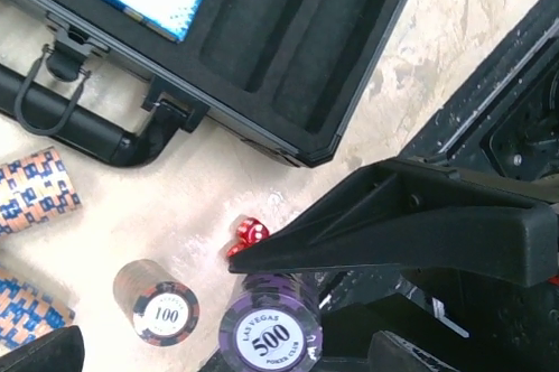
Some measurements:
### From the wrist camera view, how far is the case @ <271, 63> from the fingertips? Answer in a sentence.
The case @ <271, 63> lies roughly 20.2 centimeters from the fingertips.

